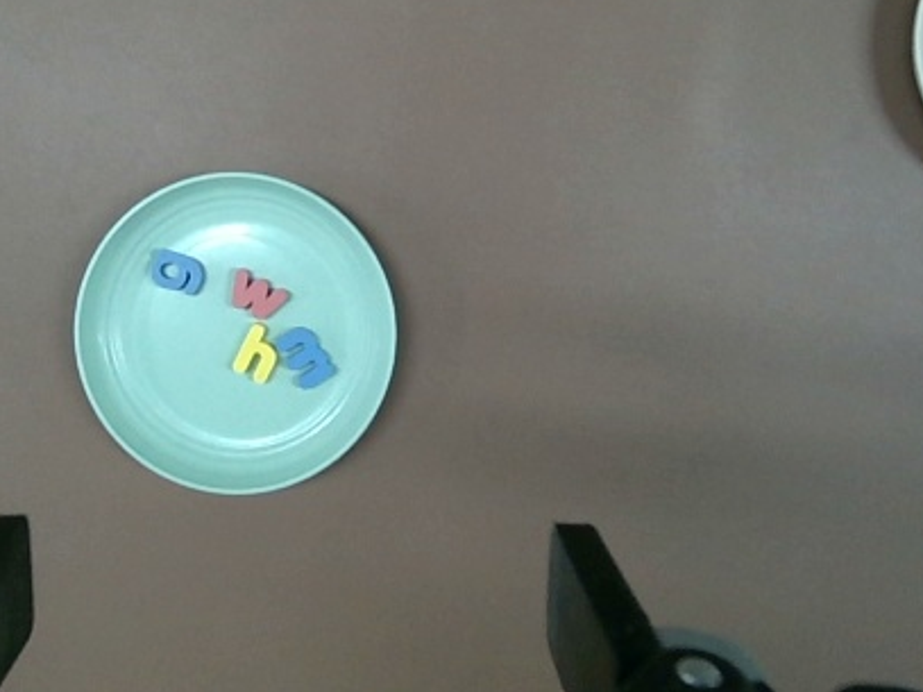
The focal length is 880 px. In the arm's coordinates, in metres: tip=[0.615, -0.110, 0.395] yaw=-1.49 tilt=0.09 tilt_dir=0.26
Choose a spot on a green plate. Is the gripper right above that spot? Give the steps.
Green plate: pixel (162, 327)
Where the gripper would land: (343, 332)
Gap right in the image ~ -0.117 m
Gap up in the image ~ 0.004 m
Image right, in the arm's axes = (cos(yaw), sin(yaw)) = (cos(-1.49), sin(-1.49)) = (0.081, -0.997)
Image up, in the arm's axes = (-sin(yaw), cos(yaw)) = (0.997, 0.081)
Move = gap right * image right + gap up * image up = -0.117 * (0.081, -0.997) + 0.004 * (0.997, 0.081) = (-0.005, 0.117) m
New position = tip + move = (0.615, -0.110) + (-0.005, 0.117) = (0.610, 0.007) m
Length of the move = sqrt((-0.005)**2 + 0.117**2) = 0.117 m
Lined up (within 0.02 m)? 0.117 >= 0.02, so no
